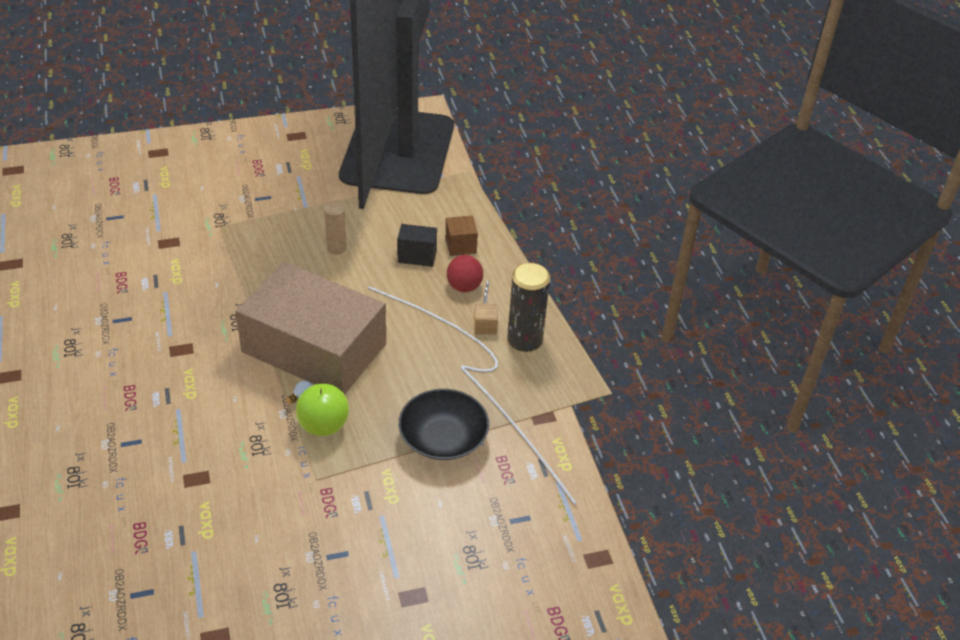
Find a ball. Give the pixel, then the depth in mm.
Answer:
[465, 273], 1755 mm

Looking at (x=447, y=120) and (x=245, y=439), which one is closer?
(x=245, y=439)

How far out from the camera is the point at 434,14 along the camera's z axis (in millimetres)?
3923

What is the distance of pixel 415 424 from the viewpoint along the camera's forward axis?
1597 mm

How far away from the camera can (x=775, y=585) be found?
95.21 inches

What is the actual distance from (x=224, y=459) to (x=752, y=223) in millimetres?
1383

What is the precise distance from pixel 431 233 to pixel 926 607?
1.35 m

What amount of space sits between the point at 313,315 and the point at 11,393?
0.43 meters

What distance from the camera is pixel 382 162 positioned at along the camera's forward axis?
6.548ft

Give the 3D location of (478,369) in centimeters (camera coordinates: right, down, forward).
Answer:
(-0.2, 7.1, 167.9)

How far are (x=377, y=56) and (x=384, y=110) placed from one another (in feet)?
0.43

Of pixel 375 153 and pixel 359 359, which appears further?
pixel 375 153

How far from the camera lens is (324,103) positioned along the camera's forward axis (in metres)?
3.54

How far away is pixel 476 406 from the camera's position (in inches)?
63.12

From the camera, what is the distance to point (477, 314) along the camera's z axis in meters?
1.72

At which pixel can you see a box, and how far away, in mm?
[312,327], 1613 mm

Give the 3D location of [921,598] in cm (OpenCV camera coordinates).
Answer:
(90.4, 57.0, 241.1)

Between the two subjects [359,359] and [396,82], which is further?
[396,82]

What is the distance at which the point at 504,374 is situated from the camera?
1.68 meters
